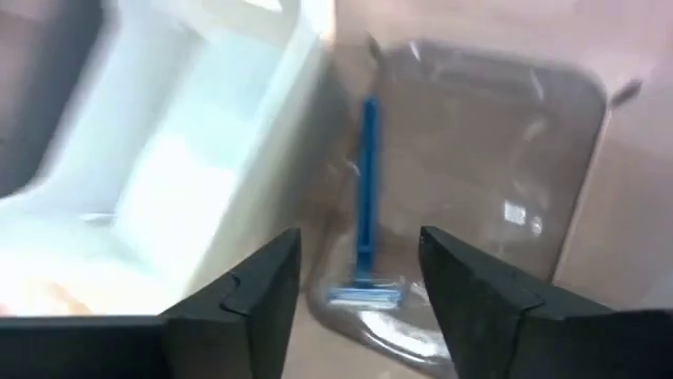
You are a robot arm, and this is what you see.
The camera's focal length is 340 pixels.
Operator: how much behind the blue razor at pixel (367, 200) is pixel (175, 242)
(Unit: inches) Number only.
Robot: 1.7
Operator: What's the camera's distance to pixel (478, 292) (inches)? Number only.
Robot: 3.0
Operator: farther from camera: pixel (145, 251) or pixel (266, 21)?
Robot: pixel (145, 251)
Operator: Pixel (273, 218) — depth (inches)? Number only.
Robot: 6.7
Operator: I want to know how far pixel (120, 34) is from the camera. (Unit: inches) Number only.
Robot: 8.0
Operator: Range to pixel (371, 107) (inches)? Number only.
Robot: 7.9
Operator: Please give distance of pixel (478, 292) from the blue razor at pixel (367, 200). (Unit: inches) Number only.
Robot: 4.7
